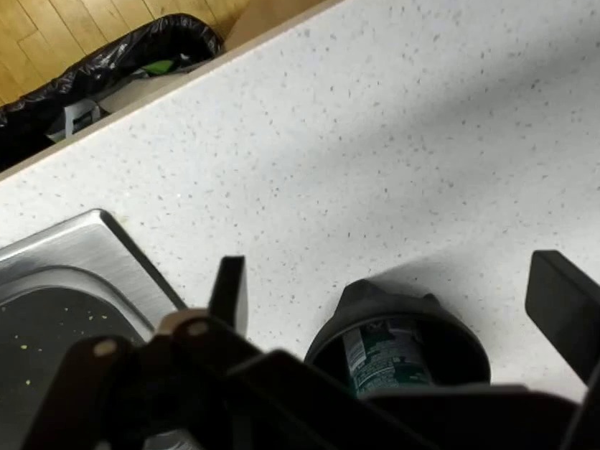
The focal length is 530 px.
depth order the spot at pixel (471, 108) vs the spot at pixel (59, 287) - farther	the spot at pixel (59, 287)
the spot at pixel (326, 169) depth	0.329 m
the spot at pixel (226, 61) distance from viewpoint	0.297 m
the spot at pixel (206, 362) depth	0.105 m
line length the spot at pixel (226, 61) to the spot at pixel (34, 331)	0.264 m
